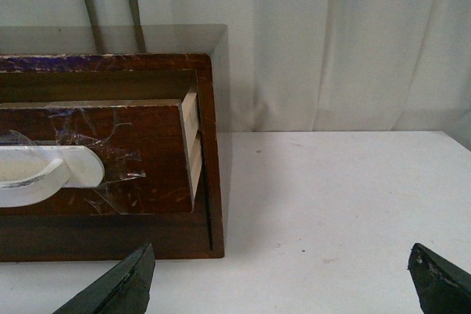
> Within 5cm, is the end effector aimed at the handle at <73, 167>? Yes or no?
No.
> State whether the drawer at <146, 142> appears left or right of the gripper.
Left.
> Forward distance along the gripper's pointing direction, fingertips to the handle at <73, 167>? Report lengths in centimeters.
9.6cm.
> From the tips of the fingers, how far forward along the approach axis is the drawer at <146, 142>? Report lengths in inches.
4.0in.
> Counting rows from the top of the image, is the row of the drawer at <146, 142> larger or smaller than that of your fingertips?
Smaller.
